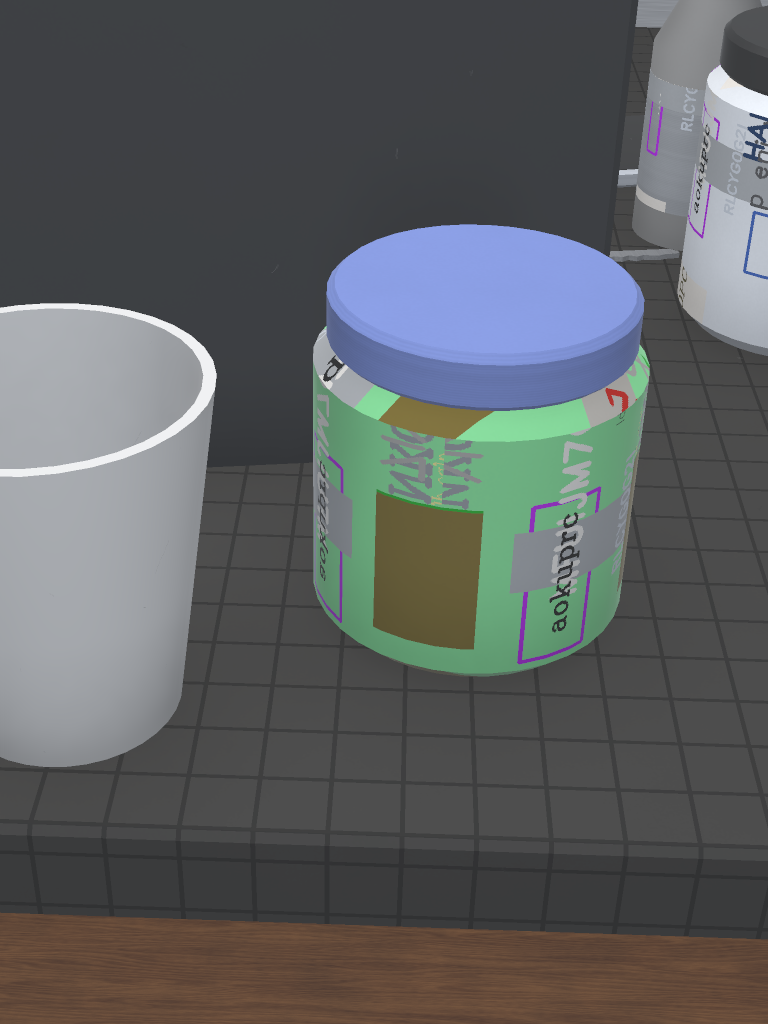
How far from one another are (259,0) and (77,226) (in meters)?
0.082

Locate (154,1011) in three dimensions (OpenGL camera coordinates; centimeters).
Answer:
(-20.4, -44.3, -135.3)

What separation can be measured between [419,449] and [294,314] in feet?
0.375

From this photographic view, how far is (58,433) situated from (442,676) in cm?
11.6

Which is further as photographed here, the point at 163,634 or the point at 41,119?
the point at 41,119

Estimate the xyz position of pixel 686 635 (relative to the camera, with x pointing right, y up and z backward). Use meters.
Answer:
(0.082, -0.034, -0.414)

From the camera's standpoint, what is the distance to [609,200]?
448mm

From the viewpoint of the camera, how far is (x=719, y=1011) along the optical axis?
1.367m

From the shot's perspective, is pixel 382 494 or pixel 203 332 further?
pixel 203 332

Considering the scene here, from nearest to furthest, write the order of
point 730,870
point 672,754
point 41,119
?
point 730,870 → point 672,754 → point 41,119

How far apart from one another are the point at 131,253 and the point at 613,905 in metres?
0.224

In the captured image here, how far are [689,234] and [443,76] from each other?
0.559 feet

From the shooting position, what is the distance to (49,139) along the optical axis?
41.7 cm

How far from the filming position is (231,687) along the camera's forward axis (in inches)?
15.40

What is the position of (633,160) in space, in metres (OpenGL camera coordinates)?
(0.114, 0.160, -0.695)

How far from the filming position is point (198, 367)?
1.149ft

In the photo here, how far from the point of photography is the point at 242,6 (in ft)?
1.324

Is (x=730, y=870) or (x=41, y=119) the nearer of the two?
(x=730, y=870)

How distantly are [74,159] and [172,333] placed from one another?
8.9 centimetres

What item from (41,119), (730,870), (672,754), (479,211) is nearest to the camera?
(730,870)

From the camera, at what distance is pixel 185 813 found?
0.353m

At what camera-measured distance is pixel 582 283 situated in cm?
37.7

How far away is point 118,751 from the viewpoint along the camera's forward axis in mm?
368
